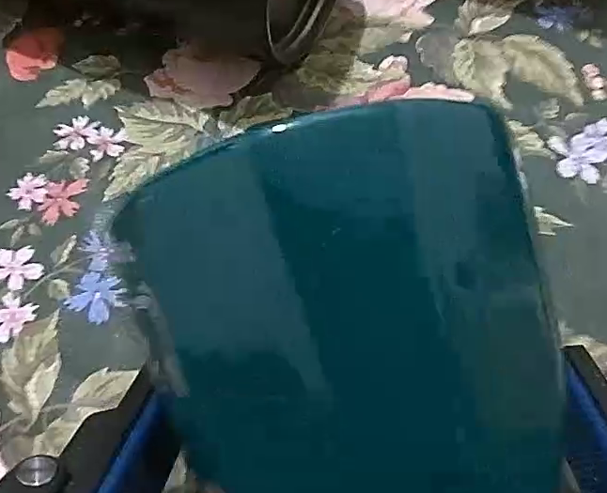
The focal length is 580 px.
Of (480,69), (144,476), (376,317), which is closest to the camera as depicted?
(376,317)

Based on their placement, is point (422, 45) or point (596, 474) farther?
point (422, 45)

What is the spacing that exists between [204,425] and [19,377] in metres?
0.09

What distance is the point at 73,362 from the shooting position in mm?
137

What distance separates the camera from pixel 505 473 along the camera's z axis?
0.226 feet

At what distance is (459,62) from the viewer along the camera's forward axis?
0.571 ft

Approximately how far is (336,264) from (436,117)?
2.3 centimetres

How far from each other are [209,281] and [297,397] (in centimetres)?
1.8

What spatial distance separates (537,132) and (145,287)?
130 mm

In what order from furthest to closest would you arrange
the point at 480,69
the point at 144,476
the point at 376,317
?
the point at 480,69, the point at 144,476, the point at 376,317

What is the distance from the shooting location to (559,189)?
0.500 ft

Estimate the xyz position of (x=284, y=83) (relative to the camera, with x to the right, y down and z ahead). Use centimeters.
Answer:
(-0.6, -5.0, 17.2)

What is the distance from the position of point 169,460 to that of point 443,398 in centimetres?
5.8

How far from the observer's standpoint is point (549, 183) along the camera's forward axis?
0.503ft

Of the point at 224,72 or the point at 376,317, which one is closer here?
the point at 376,317

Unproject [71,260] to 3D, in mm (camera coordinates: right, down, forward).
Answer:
(-63, 5, 149)

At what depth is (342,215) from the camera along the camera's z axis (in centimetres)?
6.7

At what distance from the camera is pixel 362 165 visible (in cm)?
6.8

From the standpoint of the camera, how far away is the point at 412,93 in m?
0.17

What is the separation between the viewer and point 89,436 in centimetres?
8.7

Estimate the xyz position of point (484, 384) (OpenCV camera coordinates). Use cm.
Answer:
(2.2, 1.8, 6.9)

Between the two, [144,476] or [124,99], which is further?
[124,99]
